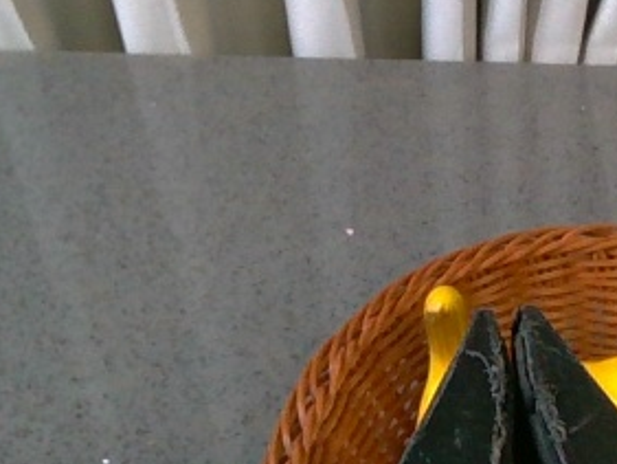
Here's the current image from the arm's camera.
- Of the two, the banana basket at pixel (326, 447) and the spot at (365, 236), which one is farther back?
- the spot at (365, 236)
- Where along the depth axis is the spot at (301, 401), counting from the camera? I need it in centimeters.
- 32 centimeters
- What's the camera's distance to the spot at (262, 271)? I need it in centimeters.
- 47 centimeters
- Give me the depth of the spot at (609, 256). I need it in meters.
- 0.36 meters
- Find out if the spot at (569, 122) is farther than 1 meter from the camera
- no
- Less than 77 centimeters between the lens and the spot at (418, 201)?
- yes
